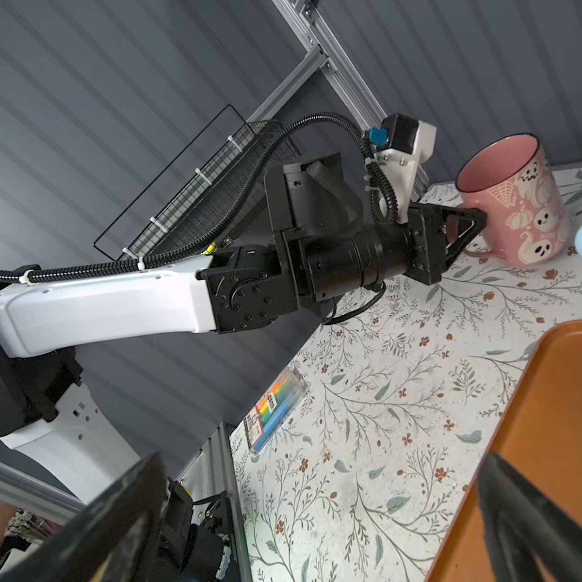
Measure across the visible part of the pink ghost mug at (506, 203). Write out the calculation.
Physical size ≈ 13.8 cm
Endpoints: (489, 145), (524, 266)
Size in pixels = sqrt((524 - 489)^2 + (266 - 145)^2) = 126 px
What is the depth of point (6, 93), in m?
0.54
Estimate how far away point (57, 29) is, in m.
0.55
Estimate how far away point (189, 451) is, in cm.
75.8
